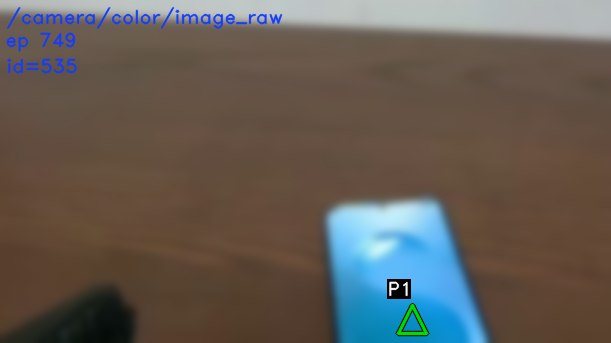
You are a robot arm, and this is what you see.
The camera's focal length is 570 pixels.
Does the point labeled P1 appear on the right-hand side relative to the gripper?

Yes

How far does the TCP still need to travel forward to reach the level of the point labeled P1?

14.1 centimetres

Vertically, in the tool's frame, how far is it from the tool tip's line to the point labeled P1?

Down: 14.5 centimetres

